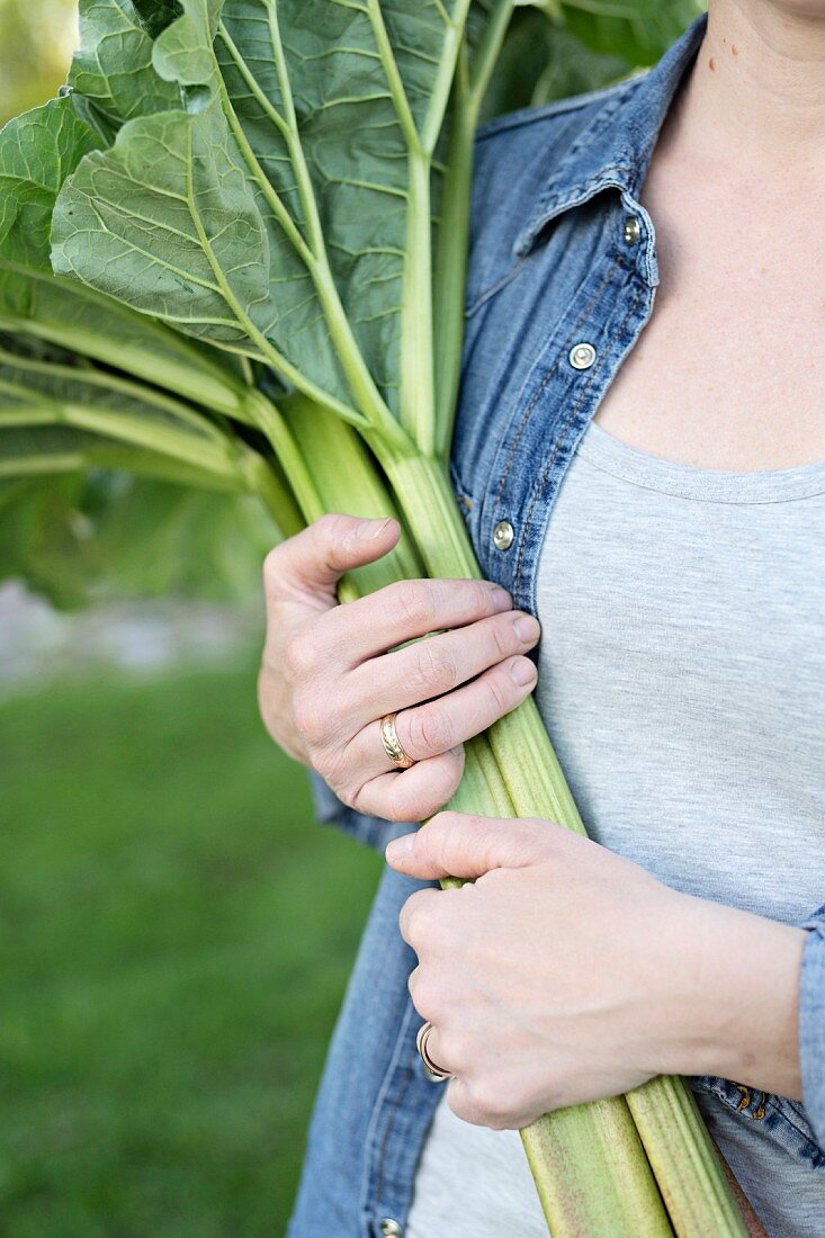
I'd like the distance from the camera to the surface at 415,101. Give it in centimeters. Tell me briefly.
Looks like 67.0 cm.
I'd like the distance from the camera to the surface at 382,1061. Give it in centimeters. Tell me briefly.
Looks like 71.7 cm.
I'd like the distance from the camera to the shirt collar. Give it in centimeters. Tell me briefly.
Looks like 66.7 cm.
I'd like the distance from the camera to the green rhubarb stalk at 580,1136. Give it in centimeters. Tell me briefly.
Looks like 58.4 cm.
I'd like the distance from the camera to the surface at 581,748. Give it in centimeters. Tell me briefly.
Looks like 63.7 cm.
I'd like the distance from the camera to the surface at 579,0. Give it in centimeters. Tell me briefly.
Looks like 82.5 cm.
